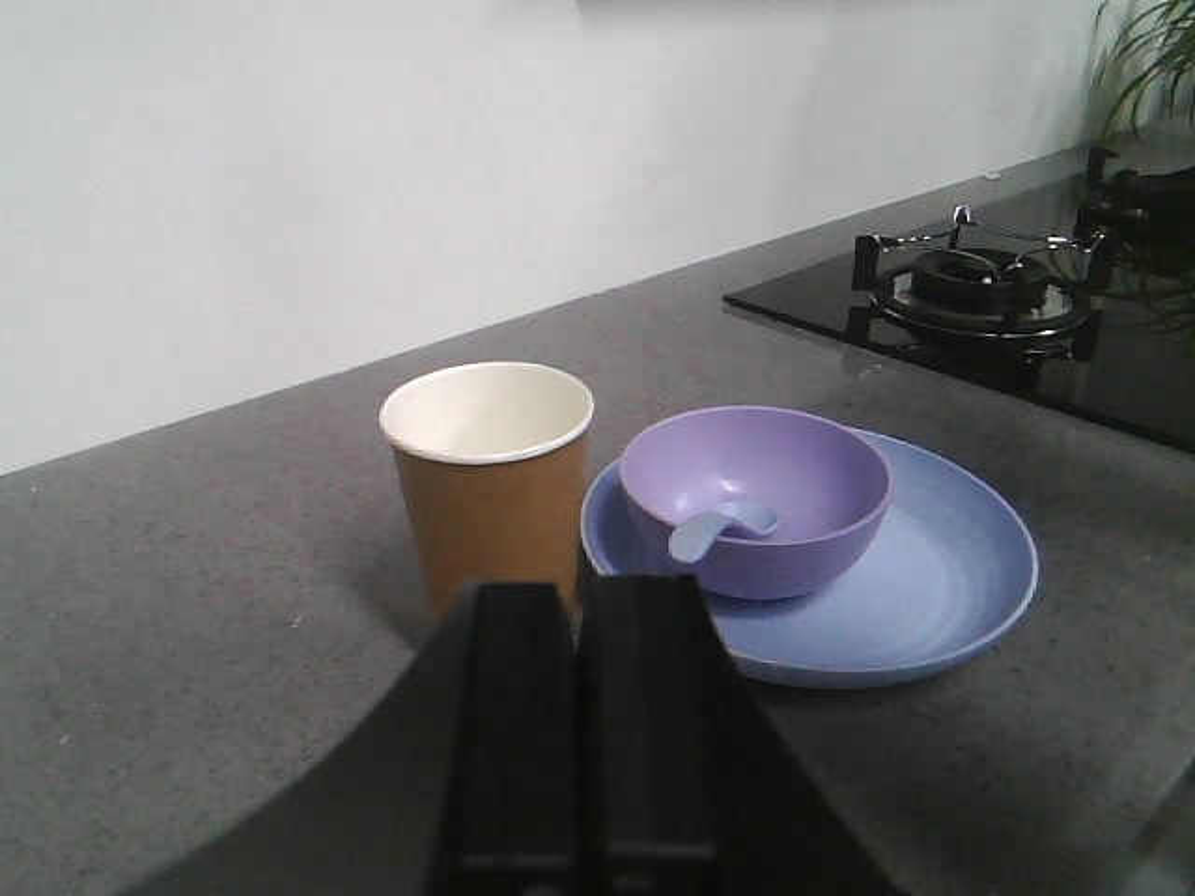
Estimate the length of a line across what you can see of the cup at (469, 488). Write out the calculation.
True size ~ 7.4 cm
Endpoints: (402, 492), (583, 482)
Size in the image = sqrt((583 - 402)**2 + (492 - 482)**2) = 181 px
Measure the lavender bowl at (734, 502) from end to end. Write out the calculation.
True size ~ 12.8 cm
Endpoints: (628, 502), (887, 502)
Size in the image = 887 - 628 = 259 px
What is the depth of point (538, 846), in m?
0.073
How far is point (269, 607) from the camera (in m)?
0.461
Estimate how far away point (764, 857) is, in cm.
7.0
